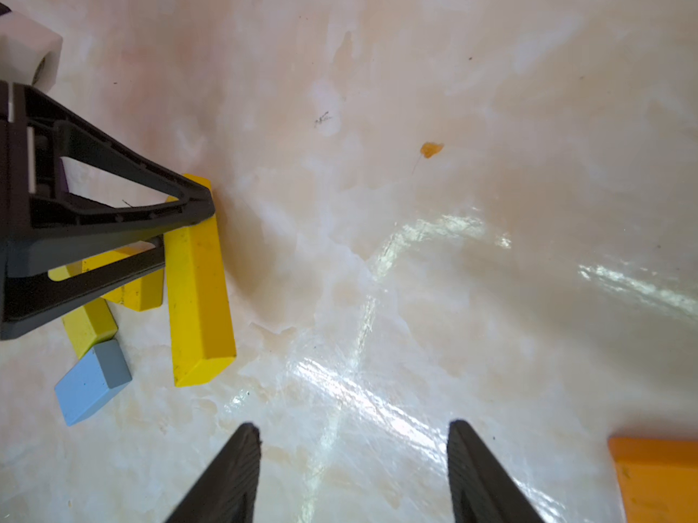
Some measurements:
The orange block near column 683, row 502 is located 98 millimeters from the end effector's fingertips.
